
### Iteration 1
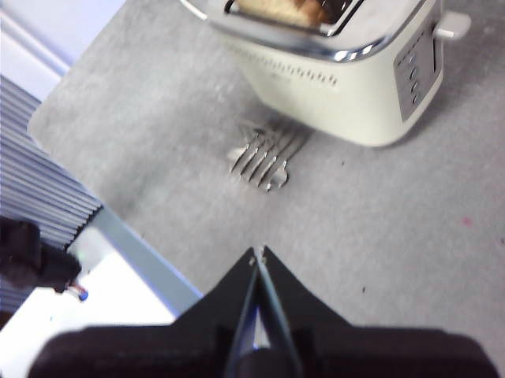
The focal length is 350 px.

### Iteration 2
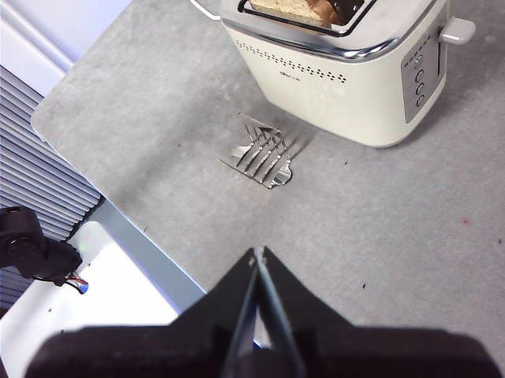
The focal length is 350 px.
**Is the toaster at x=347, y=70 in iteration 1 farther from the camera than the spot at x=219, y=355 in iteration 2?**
Yes.

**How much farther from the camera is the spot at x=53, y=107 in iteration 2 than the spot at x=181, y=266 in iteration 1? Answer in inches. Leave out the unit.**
13.1

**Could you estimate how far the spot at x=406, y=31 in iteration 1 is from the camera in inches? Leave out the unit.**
12.4

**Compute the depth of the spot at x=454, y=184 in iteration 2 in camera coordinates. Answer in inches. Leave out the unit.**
16.5

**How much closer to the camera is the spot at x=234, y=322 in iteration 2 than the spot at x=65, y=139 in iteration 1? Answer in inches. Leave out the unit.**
26.9

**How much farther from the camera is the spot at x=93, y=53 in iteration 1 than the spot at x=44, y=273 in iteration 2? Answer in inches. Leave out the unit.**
13.7

